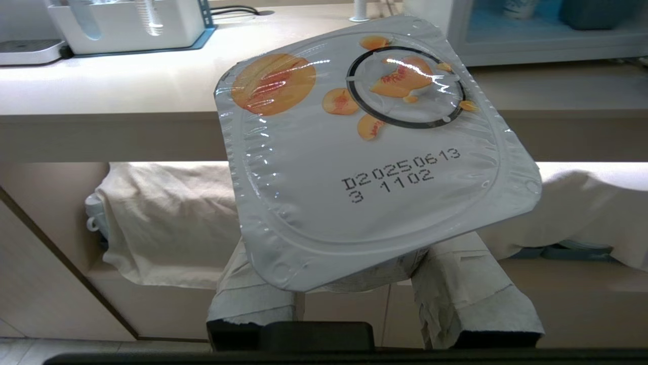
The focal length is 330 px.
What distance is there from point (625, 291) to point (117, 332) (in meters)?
1.465

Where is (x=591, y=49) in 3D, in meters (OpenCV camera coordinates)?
(0.453, -0.227, 0.551)

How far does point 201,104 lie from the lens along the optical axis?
533 millimetres

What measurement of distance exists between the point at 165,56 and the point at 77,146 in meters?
0.275

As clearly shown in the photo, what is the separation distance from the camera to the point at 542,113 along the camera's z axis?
476 mm

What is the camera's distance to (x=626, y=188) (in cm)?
68.8

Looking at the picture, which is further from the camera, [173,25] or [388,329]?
[388,329]

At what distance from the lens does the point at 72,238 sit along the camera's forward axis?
0.839 m

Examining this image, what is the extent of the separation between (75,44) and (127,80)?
0.246m

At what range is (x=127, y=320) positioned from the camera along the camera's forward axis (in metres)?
1.039

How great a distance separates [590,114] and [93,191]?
1.120m

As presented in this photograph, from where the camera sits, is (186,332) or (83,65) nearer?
(83,65)

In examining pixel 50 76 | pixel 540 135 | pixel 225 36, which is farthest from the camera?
pixel 225 36

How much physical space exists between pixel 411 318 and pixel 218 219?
1.945 ft

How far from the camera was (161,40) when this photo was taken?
2.423 feet

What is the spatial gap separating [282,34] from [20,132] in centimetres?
55.8

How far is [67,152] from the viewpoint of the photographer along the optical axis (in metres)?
0.589

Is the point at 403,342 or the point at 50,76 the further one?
the point at 403,342

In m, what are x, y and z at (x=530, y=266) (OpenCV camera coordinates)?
(0.528, 0.212, 0.836)

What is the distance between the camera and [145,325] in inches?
41.36

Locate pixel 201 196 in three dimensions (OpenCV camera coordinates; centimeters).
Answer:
(-31.6, 3.4, 84.0)

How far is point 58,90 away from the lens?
0.609 meters

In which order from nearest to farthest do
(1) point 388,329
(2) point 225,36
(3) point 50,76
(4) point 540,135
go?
(4) point 540,135
(3) point 50,76
(2) point 225,36
(1) point 388,329
